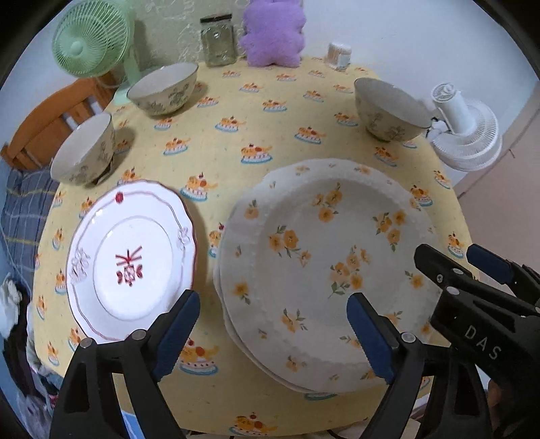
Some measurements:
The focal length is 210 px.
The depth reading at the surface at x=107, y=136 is 184 millimetres.
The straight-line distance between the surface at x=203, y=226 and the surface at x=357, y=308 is 165 millimetres.
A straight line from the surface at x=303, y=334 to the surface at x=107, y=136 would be 317 millimetres long.
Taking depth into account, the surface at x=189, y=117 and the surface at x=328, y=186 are 252 millimetres apart.
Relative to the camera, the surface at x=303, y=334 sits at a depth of 144 millimetres.
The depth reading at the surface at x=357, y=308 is 97 millimetres.
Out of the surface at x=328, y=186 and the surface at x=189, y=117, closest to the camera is the surface at x=328, y=186.
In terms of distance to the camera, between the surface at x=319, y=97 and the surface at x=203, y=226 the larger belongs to the surface at x=319, y=97.
